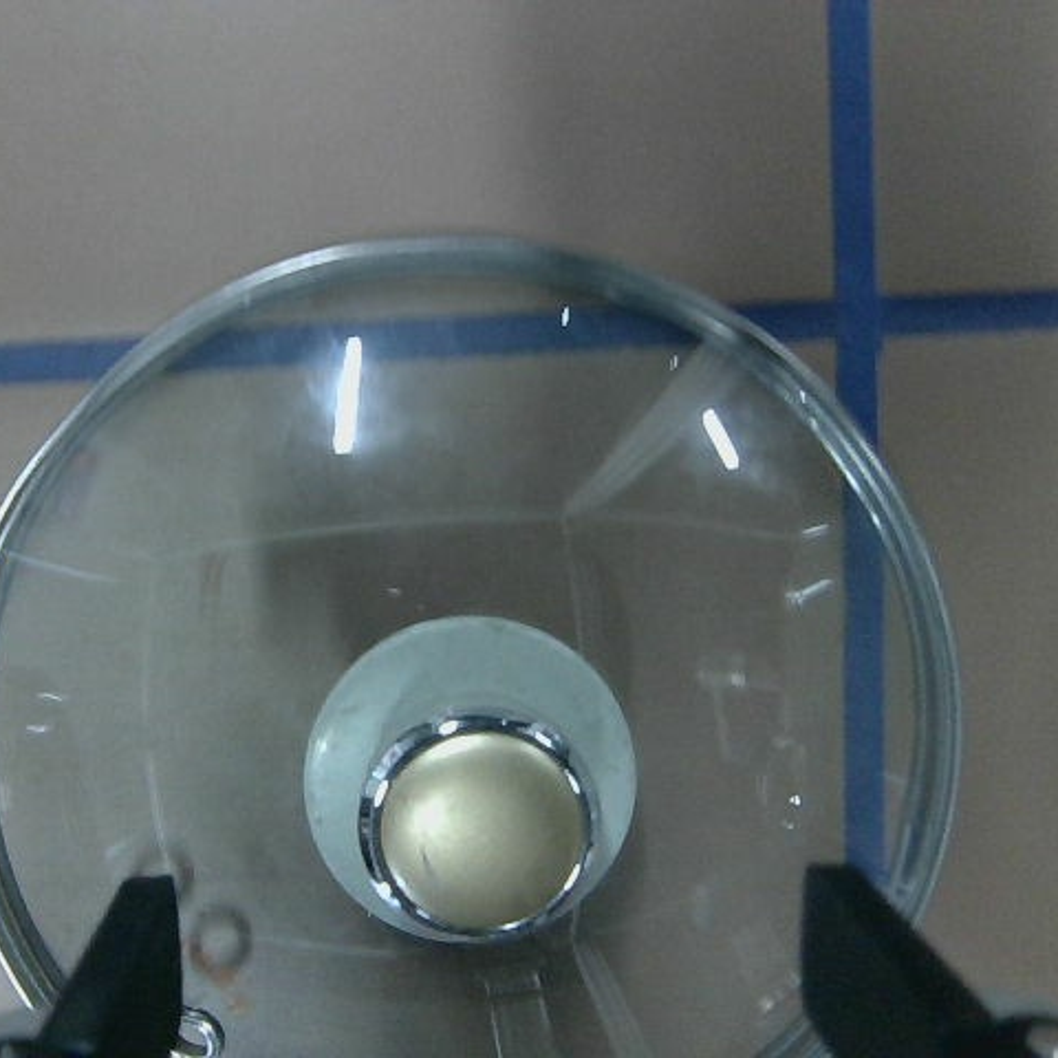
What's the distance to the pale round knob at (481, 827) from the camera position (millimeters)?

185

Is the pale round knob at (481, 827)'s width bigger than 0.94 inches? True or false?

true

